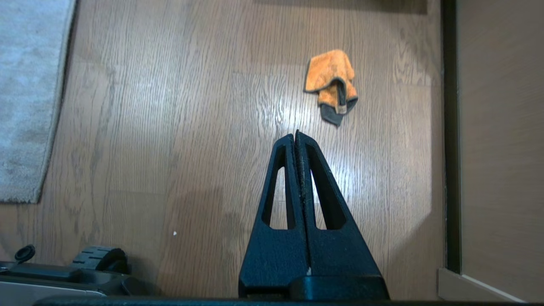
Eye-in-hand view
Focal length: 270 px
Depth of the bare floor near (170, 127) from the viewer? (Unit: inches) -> Around 25.1 in
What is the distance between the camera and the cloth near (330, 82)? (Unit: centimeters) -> Around 61.1 cm
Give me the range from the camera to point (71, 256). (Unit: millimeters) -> Around 595 mm
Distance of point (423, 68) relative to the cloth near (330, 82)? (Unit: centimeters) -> Around 25.8 cm
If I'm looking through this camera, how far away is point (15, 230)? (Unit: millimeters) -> Around 602 mm
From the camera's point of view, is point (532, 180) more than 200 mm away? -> Yes
